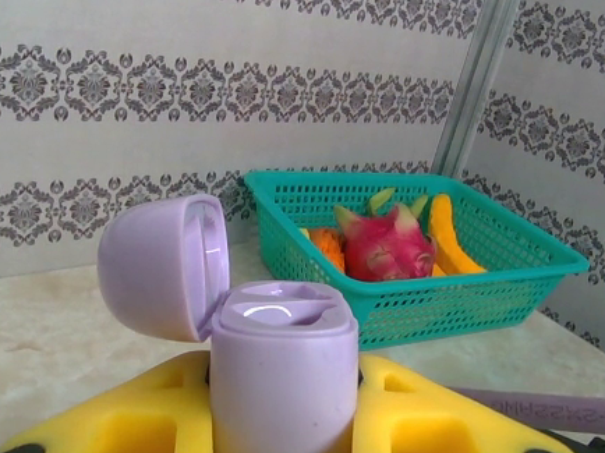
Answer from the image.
(1) Which is shorter in length in real life, the lid located at <163, 257> or the fruit basket located at <417, 305>?
Solution: the lid
(2) Does the lid located at <163, 257> have to shift right or left so it's in the horizontal middle of the photo?
Solution: right
(3) Is the fruit basket located at <417, 305> closer to the camera or farther from it than the lid located at <163, 257>?
Solution: farther
(4) Is the lid located at <163, 257> to the right of the fruit basket located at <417, 305> or to the left of it, in the image?
Solution: left
